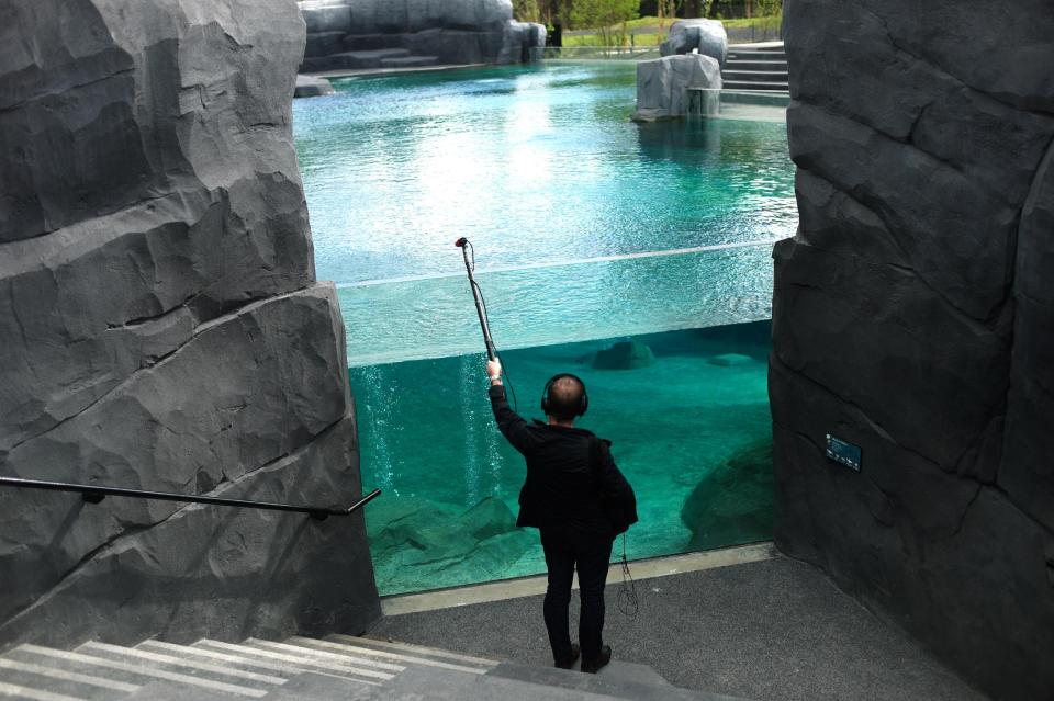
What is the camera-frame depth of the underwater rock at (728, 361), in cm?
748.4
